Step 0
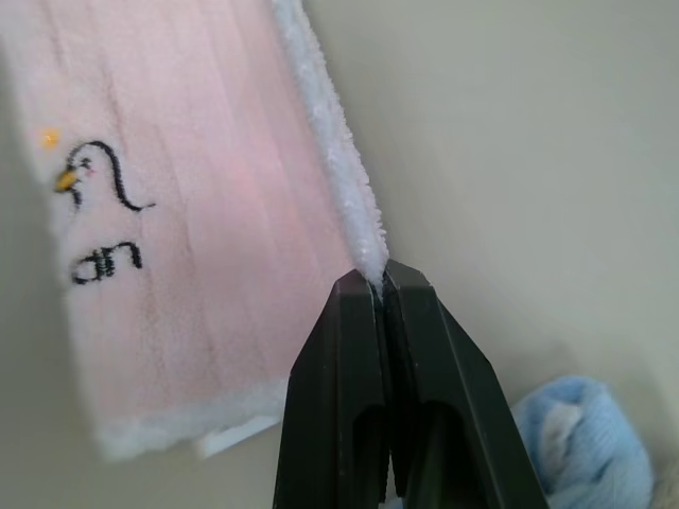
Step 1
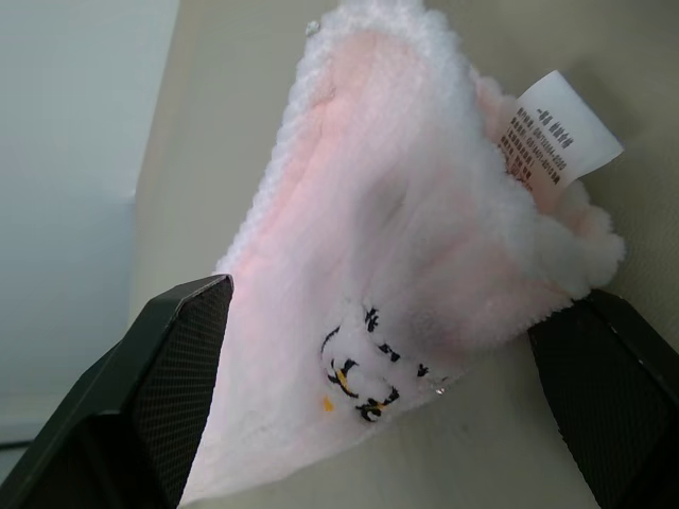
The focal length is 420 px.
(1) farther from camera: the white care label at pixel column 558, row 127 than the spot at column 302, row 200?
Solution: No
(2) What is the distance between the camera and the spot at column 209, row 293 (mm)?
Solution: 87 millimetres
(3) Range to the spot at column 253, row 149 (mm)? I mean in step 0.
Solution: 149 millimetres
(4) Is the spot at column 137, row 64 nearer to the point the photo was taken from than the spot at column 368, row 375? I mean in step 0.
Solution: No
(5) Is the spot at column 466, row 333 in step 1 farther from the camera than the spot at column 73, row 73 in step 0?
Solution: No
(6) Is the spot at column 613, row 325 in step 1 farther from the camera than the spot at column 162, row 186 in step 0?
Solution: No
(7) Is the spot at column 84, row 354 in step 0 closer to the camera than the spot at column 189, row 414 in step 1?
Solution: No
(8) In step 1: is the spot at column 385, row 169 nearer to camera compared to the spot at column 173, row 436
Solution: No
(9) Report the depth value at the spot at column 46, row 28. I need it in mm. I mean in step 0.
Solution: 150 millimetres
